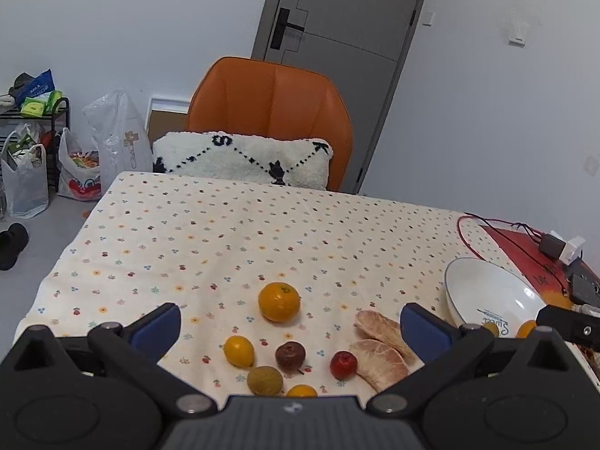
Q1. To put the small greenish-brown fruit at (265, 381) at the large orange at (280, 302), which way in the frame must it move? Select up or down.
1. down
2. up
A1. 2

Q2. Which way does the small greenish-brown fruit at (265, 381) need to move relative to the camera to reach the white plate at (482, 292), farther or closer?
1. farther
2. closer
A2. 1

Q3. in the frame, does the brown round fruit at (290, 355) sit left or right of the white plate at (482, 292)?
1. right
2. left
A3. 2

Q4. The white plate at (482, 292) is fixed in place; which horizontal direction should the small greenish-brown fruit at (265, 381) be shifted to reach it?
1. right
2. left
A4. 1

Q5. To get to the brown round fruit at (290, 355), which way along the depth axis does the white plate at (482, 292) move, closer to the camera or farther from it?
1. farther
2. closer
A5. 2

